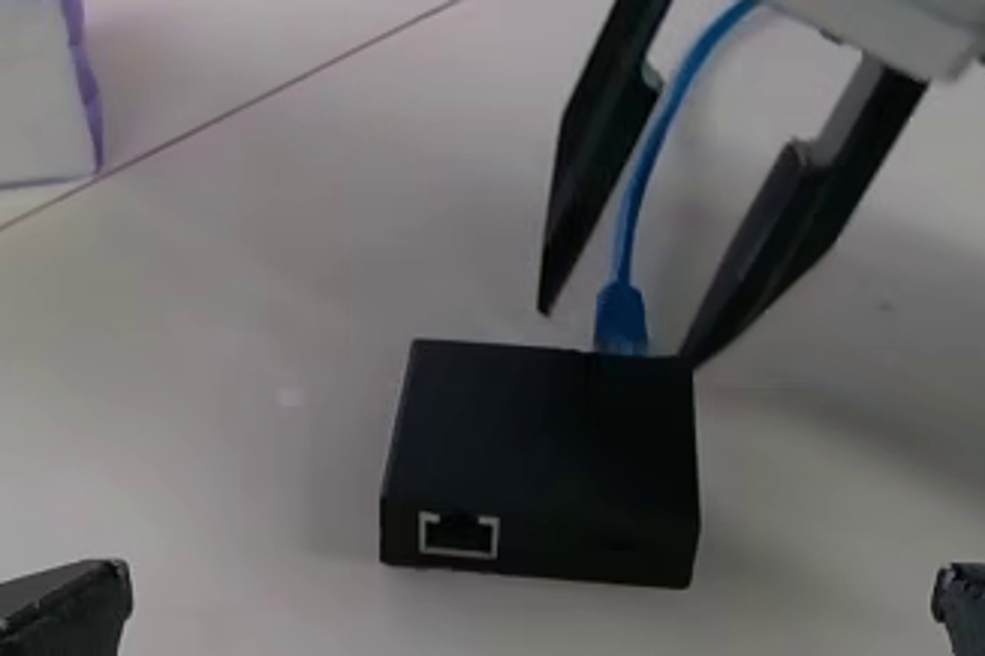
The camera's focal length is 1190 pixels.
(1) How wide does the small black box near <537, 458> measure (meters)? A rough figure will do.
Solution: In reality, the small black box near <537, 458> is 0.05 meters wide.
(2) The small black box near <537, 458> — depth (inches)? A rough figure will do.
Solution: The small black box near <537, 458> has a depth from the camera of 8 inches.
